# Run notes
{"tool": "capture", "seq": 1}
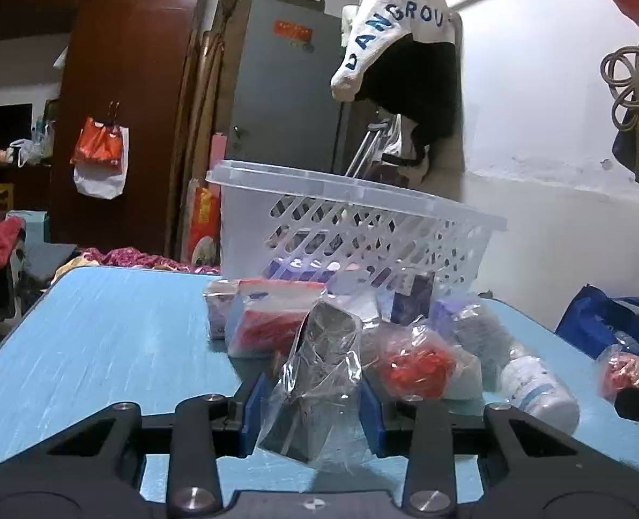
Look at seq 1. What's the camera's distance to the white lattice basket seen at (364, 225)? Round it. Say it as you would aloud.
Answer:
Thirty-three centimetres.
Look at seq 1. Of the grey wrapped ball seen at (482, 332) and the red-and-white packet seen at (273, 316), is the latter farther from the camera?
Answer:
No.
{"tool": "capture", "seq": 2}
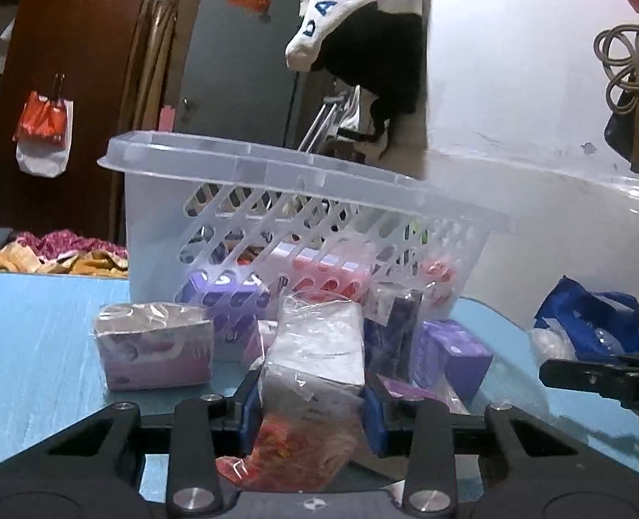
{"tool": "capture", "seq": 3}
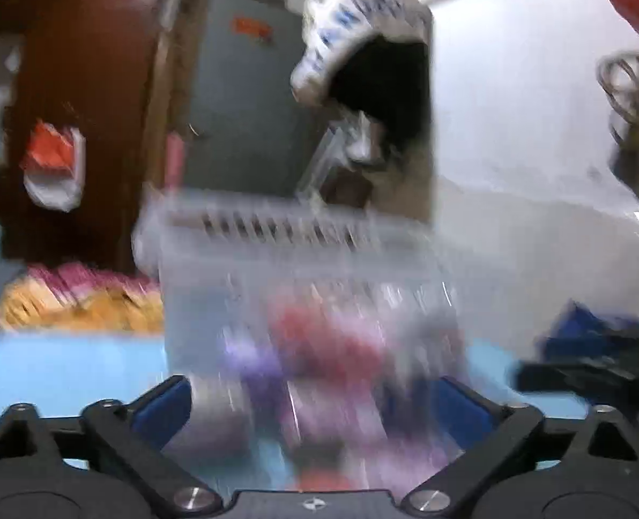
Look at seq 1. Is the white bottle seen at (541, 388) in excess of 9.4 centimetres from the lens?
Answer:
Yes.
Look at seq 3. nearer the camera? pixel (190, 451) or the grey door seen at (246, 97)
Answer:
Pixel (190, 451).
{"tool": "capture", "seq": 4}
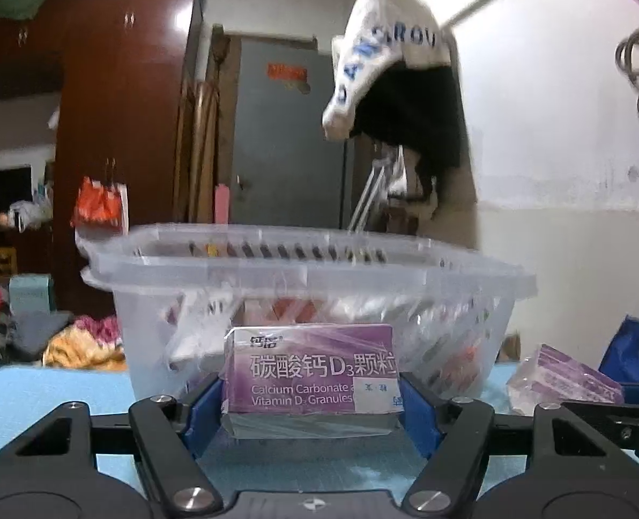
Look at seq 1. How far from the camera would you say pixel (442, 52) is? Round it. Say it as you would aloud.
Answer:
One hundred thirty-five centimetres.
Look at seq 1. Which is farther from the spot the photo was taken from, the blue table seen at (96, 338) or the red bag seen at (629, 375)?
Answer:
The blue table.
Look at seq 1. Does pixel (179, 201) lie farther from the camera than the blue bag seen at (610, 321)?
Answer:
Yes.
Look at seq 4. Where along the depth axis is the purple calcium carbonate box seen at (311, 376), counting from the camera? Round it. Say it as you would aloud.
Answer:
Thirteen centimetres.
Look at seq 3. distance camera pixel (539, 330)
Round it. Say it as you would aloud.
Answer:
Eighty-six centimetres.
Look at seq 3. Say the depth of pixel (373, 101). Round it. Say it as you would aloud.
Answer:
One hundred twenty-three centimetres.
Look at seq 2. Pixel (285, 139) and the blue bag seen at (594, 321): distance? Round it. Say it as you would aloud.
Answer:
Two hundred forty-four centimetres.
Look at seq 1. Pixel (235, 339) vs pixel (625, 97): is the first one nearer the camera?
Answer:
Yes.
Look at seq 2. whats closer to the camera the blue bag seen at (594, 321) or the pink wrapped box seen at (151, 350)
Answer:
The pink wrapped box.
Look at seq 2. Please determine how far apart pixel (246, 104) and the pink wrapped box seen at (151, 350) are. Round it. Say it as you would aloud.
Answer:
Two hundred sixty-two centimetres.
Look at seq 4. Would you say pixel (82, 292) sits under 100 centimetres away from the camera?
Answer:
No.
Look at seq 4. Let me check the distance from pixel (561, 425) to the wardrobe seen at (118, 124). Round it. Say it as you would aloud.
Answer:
Two hundred fifty-one centimetres.
